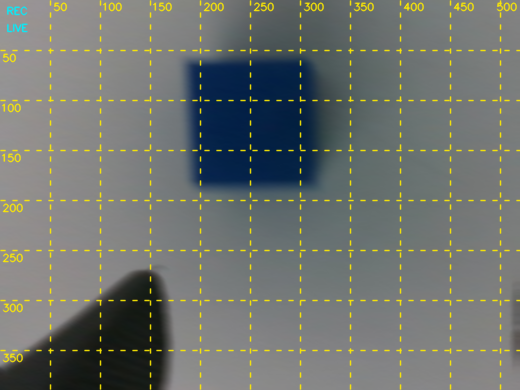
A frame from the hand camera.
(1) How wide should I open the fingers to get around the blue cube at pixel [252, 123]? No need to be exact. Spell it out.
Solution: fifty millimetres
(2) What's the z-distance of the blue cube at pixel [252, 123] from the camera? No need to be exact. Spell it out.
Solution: two hundred twenty-five millimetres
